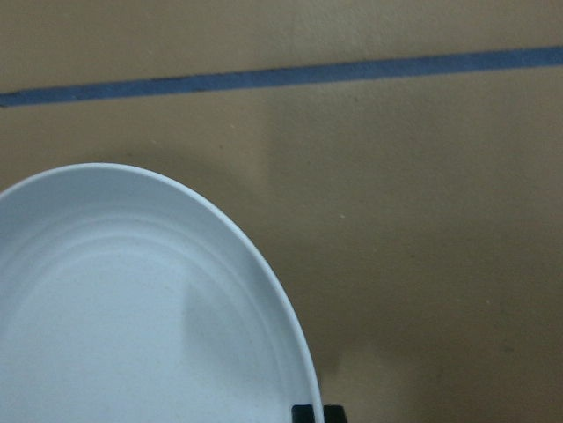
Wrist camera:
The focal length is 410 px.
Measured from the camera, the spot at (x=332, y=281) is two hundred four millimetres away.
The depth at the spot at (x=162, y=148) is two hundred twenty-seven millimetres.
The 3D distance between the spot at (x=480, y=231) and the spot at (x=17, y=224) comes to two hundred thirty-one millimetres.
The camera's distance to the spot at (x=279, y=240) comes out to two hundred eleven millimetres.
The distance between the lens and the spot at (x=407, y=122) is two hundred eight millimetres.
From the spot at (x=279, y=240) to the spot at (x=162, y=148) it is eighty-four millimetres.
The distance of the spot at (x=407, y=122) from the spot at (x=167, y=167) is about one hundred thirty-one millimetres.
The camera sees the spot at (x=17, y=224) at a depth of two hundred six millimetres.
